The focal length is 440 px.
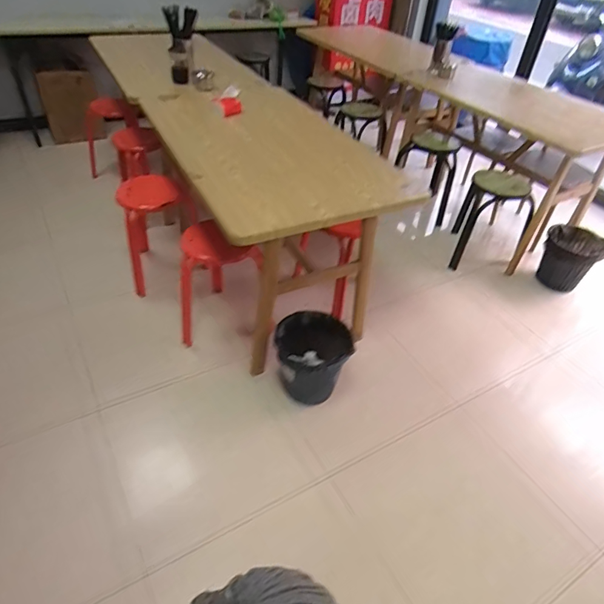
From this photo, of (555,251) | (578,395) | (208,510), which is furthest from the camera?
(555,251)

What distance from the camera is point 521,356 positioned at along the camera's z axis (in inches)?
72.08

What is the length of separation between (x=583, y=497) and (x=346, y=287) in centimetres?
102.8

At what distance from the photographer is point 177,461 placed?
55.71 inches

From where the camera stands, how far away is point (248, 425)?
150.7 cm

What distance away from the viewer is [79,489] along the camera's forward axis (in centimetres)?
133.5

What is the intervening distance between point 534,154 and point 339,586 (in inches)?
86.87

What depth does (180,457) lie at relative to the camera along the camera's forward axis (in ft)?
4.668

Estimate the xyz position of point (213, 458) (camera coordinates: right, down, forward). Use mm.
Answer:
(-288, 511, 1431)

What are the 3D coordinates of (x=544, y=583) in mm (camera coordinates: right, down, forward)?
(648, 750, 1171)

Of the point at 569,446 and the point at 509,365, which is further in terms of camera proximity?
the point at 509,365

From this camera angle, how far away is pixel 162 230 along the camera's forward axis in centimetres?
231.9

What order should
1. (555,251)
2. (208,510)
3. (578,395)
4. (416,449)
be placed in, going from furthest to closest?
(555,251) → (578,395) → (416,449) → (208,510)

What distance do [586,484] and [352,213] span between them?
3.713ft

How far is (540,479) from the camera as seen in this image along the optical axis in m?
1.397

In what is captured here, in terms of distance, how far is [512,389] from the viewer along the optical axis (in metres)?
1.653

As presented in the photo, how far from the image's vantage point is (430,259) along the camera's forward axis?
2.622 metres

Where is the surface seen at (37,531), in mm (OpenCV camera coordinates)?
(-747, 649, 1240)

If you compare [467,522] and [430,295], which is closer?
[467,522]

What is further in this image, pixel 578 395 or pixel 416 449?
pixel 578 395

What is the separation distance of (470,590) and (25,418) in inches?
58.42

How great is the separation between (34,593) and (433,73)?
2.551 m

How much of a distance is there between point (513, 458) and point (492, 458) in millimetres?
75
